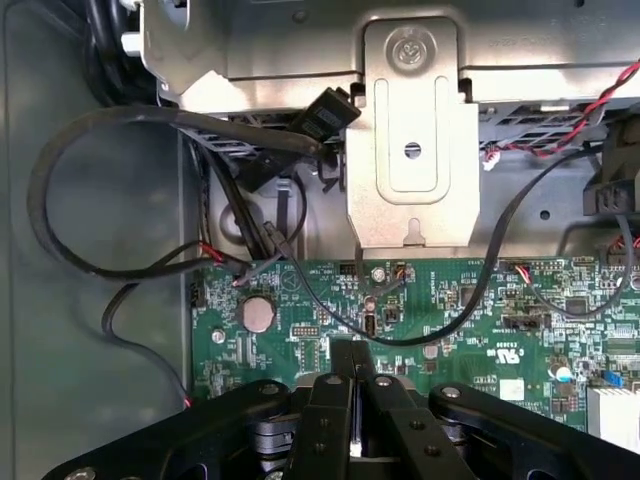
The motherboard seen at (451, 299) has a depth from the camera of 22 centimetres.
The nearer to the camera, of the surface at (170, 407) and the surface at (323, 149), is the surface at (323, 149).
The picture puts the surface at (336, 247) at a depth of 24 centimetres.
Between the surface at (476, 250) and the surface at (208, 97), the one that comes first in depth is the surface at (208, 97).
